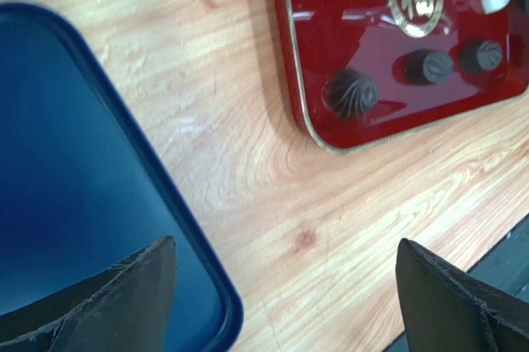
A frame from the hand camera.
claw tip to the red tray seen at 345,27 distance: 17.1 centimetres
L/R of the blue lid seen at 6,187 w.r.t. gripper: left
fingertips → the gold Chinese character seen at 418,3: 22.8 centimetres
the blue lid seen at 6,187 z-depth: 18.0 centimetres
